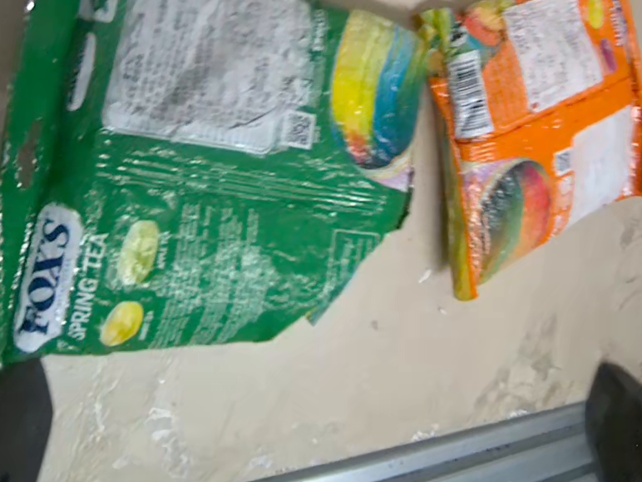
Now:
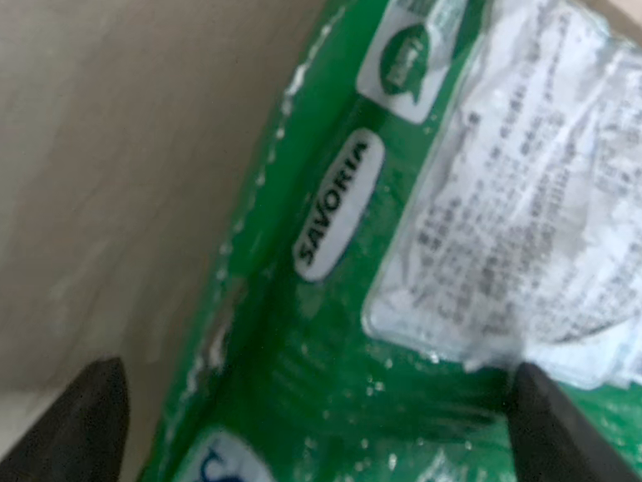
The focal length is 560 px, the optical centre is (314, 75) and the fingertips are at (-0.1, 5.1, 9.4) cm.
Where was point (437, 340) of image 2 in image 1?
[152, 130]
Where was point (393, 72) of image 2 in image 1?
[94, 2]
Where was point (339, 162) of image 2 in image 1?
[76, 50]
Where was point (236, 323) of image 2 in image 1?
[45, 144]
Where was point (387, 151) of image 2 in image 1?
[98, 39]
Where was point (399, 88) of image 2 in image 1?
[96, 8]
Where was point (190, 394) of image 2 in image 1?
[25, 185]
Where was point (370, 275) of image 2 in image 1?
[102, 99]
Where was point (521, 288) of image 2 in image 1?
[194, 97]
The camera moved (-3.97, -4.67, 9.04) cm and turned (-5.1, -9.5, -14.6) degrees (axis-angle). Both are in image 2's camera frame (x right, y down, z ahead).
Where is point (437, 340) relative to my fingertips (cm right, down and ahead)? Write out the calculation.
Same point in image 1: (152, 130)
Lens distortion: small
Without the rotation = (152, 130) rotated by (5.1, 9.5, 14.6) degrees = (246, 50)
Parallax in y = 50 − 340 = -290 px
Pixels from centre = 50 − 75 = -25 px
Depth = (focal length × move down − pixels from centre × move ahead) / parallax = (560 × (-4.67) − (-25) × 9.04) / (-290) = (-2615.2 − (-226)) / (-290) = -2389.2 / (-290) = 8.2 cm
Right of the camera ≈ 1.8 cm
Down from the camera ≈ 3.7 cm
Offset = (right, down, depth) − fingertips = (1.8, 3.7, 8.2) − (-0.1, 5.1, 9.4) = (1.9, -1.4, -1.2) cm
Would the fingertips close on that exact spot? maybe
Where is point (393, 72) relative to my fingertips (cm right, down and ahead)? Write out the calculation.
Same point in image 1: (94, 2)
Lens distortion: small
Without the rotation = (94, 2) rotated by (5.1, 9.5, 14.6) degrees = (222, -85)
Parallax in x = 222 − 393 = -171 px
Pixels from centre = 222 − 314 = -92 px
Depth = (focal length × move right − pixels from centre × move ahead) / parallax = (560 × (-3.97) − (-92) × 9.04) / (-171) = (-2223.2 − (-831.68)) / (-171) = -1391.52 / (-171) = 8.1 cm
Right of the camera = (x − centre x) × depth / focal length = (393 − 314) × 8.1 / 560 = 1.1 cm
Down from the camera = (y − centre y) × depth / focal length = (72 − 75) × 8.1 / 560 = 0.0 cm
Offset = (right, down, depth) − fingertips = (1.1, 0.0, 8.1) − (-0.1, 5.1, 9.4) = (1.2, -5.1, -1.3) cm
Would the fingertips close on that exact spot? no
